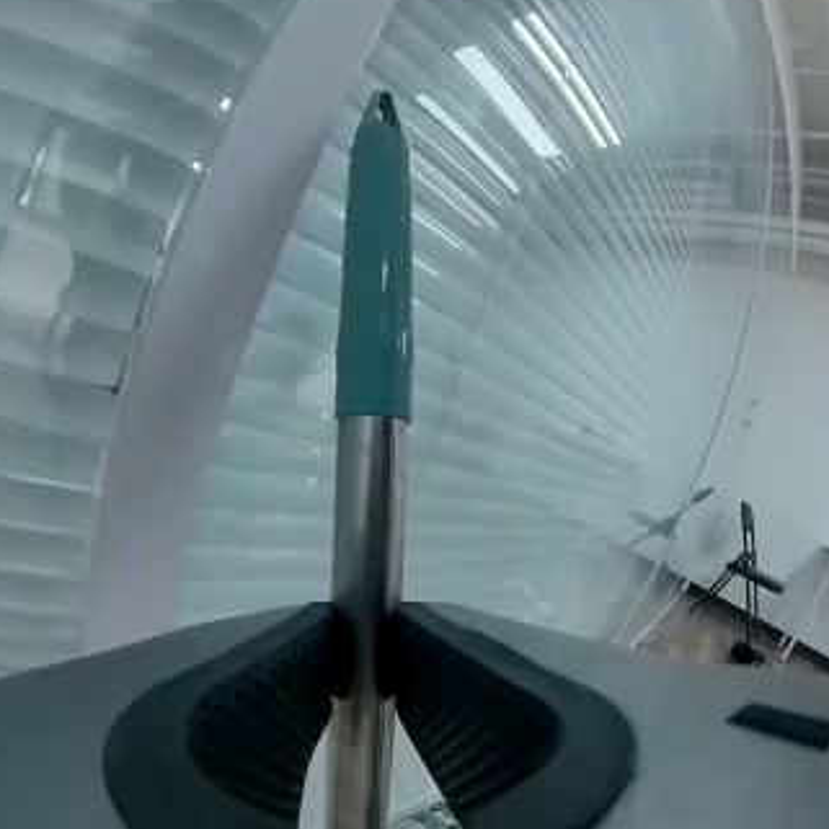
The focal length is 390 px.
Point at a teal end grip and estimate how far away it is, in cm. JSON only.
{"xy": [373, 334], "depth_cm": 10.2}
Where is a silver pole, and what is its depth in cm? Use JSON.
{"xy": [368, 561], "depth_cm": 9.8}
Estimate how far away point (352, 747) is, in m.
0.10
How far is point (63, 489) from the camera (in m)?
0.13
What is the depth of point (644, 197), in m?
0.29
